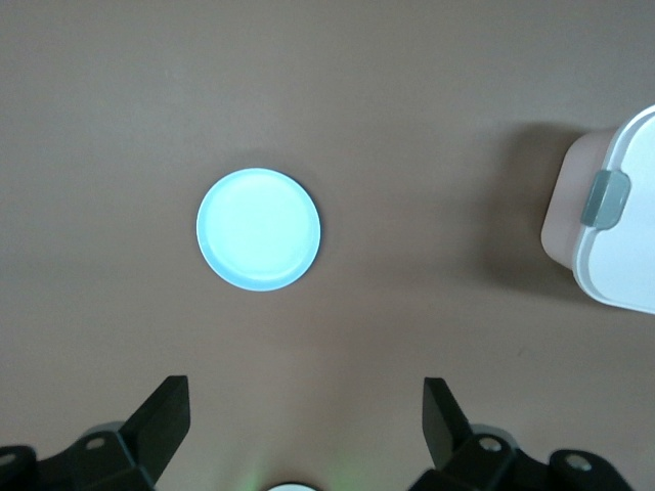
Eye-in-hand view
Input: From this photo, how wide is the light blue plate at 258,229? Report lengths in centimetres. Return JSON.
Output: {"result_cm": 18.8}
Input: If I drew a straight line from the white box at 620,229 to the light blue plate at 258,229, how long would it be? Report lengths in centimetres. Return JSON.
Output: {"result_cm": 47.2}
